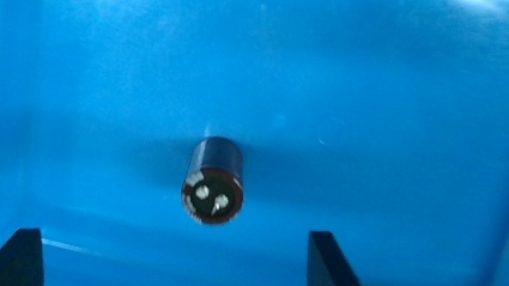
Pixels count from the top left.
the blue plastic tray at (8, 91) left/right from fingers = Left 0.096m
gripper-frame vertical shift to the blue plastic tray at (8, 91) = Up 0.050m
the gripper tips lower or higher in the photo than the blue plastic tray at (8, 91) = Lower
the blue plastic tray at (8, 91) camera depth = 0.252m
